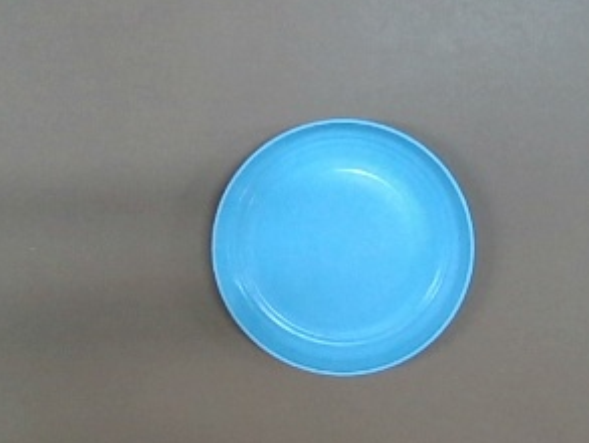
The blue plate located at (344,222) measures 19.6cm across.
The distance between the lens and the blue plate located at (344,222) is 60.2cm.
